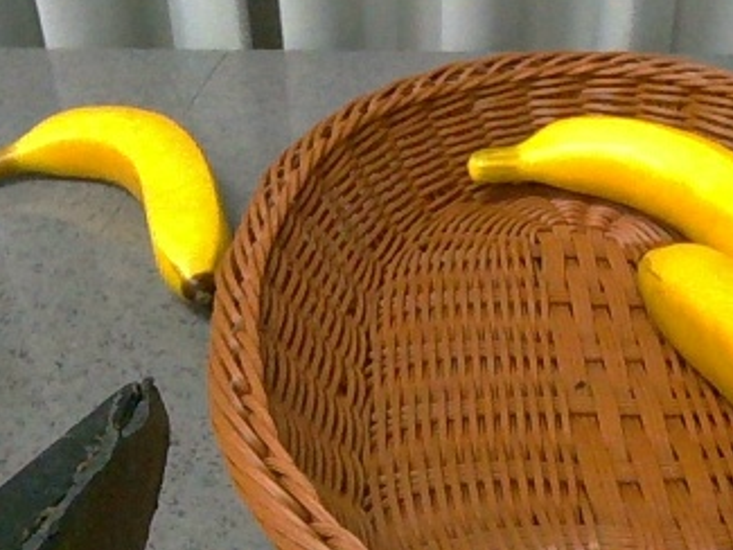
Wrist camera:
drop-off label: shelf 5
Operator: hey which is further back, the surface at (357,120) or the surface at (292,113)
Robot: surface at (292,113)
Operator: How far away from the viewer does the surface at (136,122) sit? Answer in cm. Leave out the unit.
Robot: 45.4
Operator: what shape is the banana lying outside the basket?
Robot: curved, like a bent arc
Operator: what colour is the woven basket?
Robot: the basket is an orangey brown.
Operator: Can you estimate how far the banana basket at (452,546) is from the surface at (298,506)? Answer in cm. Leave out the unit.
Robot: 7.8
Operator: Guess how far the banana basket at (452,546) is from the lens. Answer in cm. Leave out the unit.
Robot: 26.7
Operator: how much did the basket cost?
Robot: can't tell from the photo
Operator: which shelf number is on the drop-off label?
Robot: shelf 5
